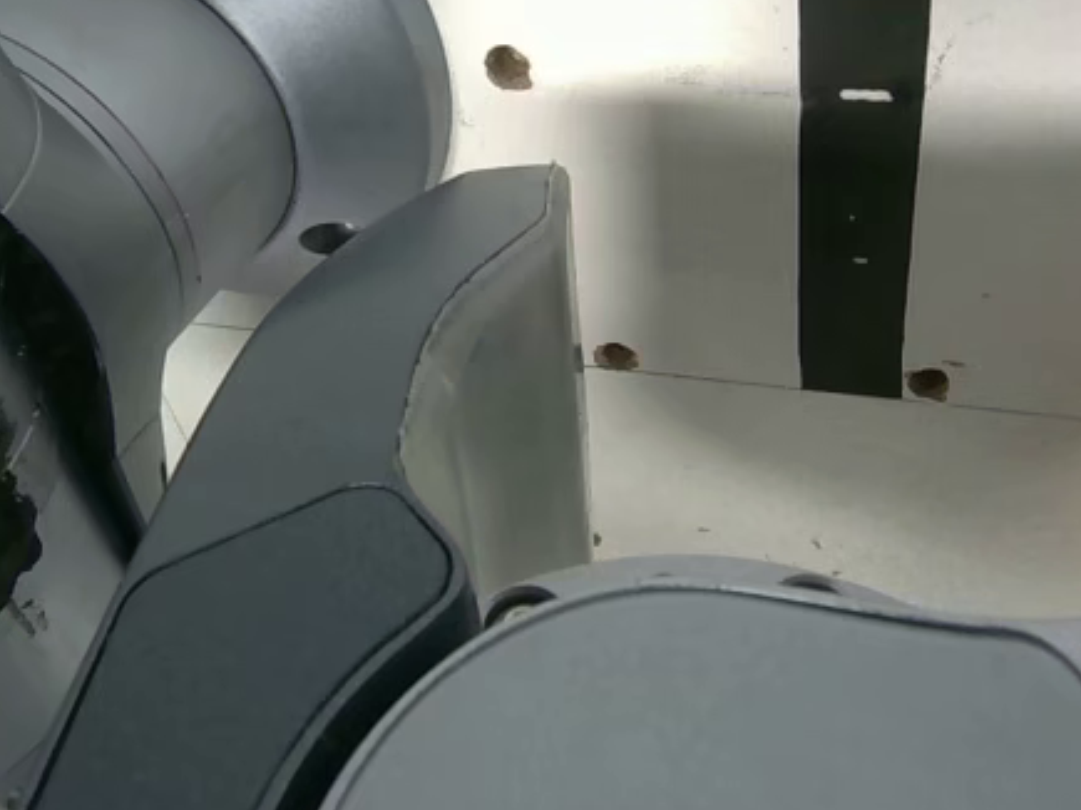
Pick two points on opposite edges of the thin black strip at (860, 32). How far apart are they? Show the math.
Physical size ~ 1.9 cm
Edges: (801, 32), (928, 32)
Size in the image = 928 - 801 = 127 px
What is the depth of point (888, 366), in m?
0.194
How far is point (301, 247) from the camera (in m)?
0.190
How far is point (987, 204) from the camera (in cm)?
16.7
